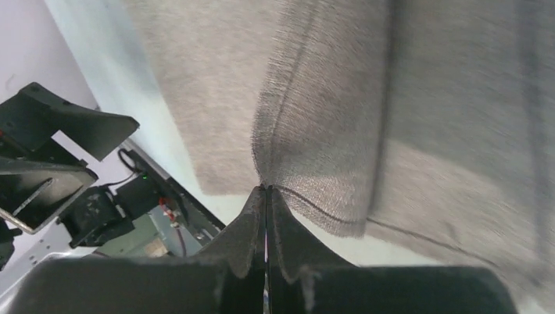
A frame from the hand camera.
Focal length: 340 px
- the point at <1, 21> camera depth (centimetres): 59.3
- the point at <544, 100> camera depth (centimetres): 9.2
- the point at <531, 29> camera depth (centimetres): 8.5
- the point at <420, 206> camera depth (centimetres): 14.7
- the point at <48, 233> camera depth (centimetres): 50.1
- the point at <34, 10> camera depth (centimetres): 61.8
